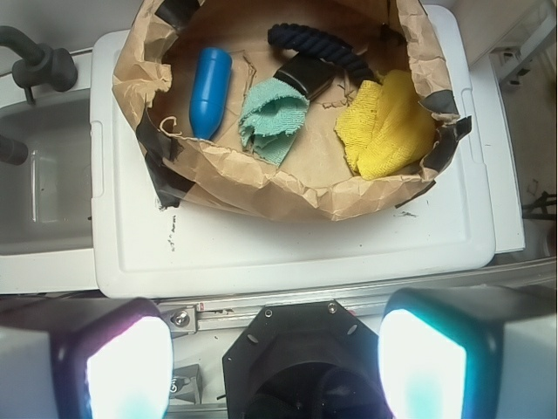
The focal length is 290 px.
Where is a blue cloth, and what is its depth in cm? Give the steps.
Pixel: (275, 118)
Endpoints: (252, 150), (288, 85)
Apparent size = sqrt((288 - 252)^2 + (150 - 85)^2) = 74 px
Actual size ≈ 6.9 cm
Distance from the camera = focal length * actual size / apparent size = 290 * 6.9 / 74 = 27.0 cm
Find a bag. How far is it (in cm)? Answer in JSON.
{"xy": [262, 179], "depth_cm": 17.9}
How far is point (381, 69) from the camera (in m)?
0.287
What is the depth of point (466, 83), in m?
0.285
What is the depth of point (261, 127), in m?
0.263
